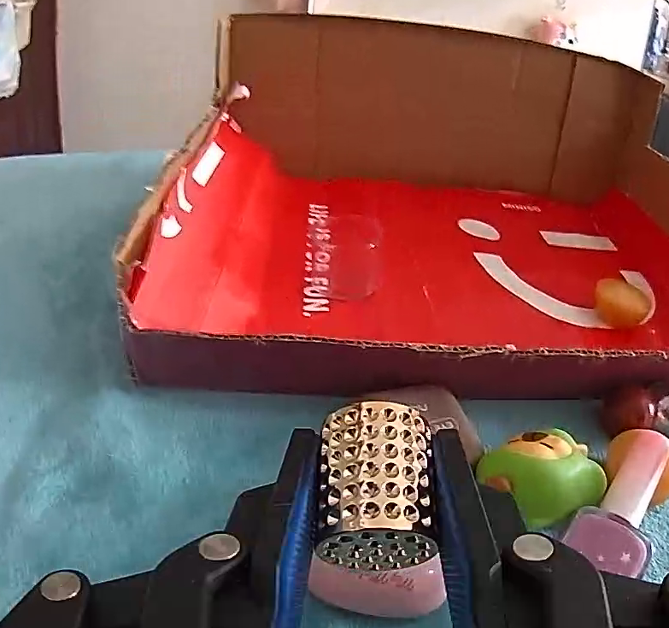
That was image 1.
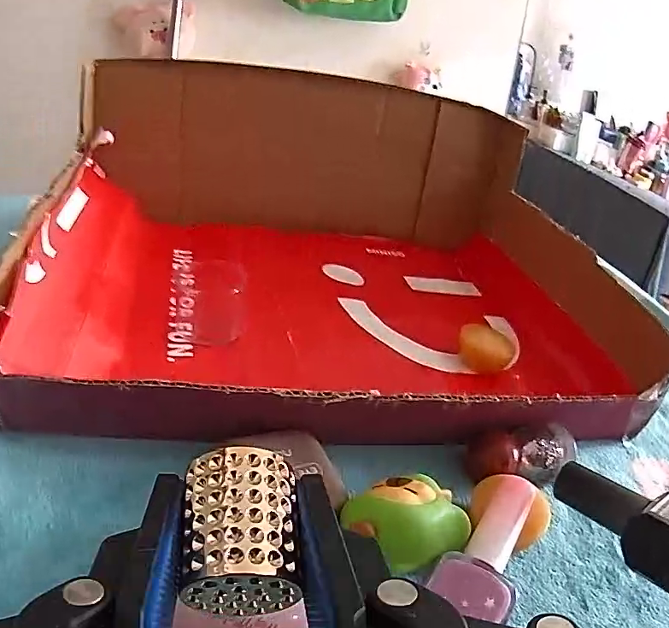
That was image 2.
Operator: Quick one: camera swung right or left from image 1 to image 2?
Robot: right
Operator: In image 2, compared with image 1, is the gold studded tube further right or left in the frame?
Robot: left
